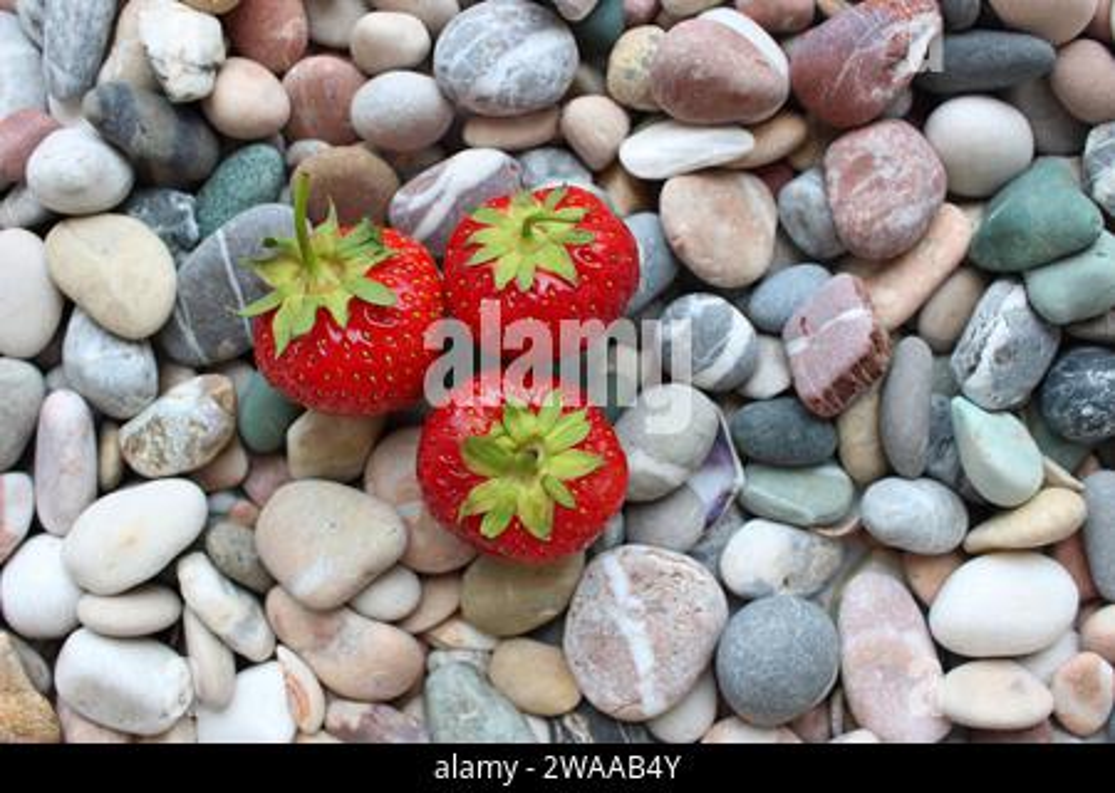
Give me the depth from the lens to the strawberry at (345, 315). About 0.397 m.
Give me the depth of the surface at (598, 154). About 0.437 m.
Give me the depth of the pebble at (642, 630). About 0.424 m.
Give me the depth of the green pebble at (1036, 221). About 0.423 m.
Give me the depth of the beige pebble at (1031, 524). About 0.423 m.
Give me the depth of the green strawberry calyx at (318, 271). About 0.400 m.
